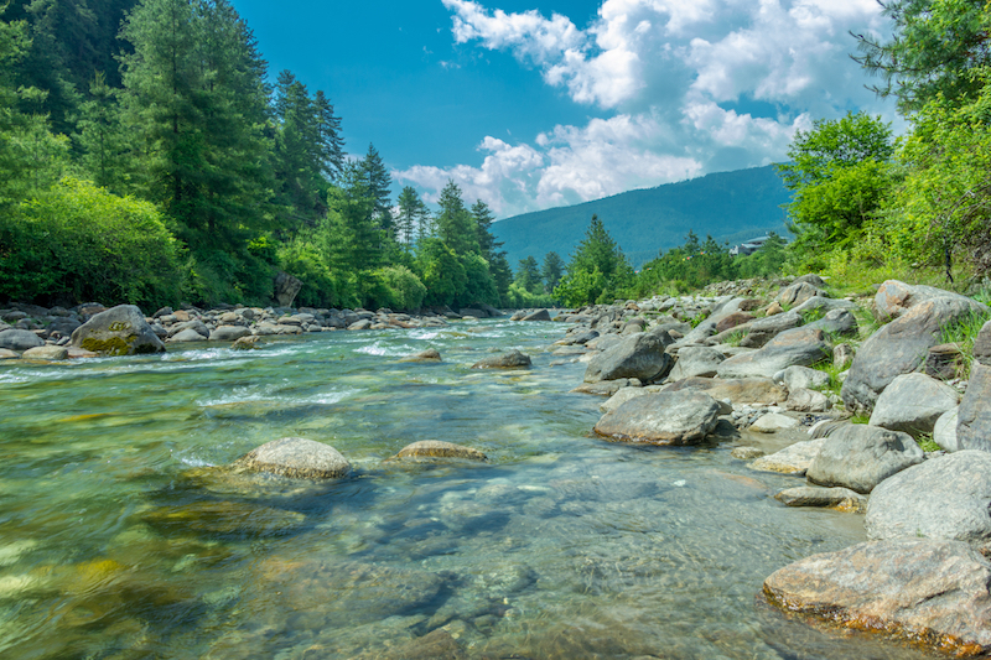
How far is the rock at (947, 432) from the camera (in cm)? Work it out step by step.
Endpoints: (951, 408), (950, 452)
Real size ≈ 35.8 cm
Size in the image = √((951 - 950)² + (452 - 408)²) = 44 px
Focal length ≈ 490 px
Distance = focal length × real size / size in the image = 490 × 35.8 / 44 = 398.7 cm
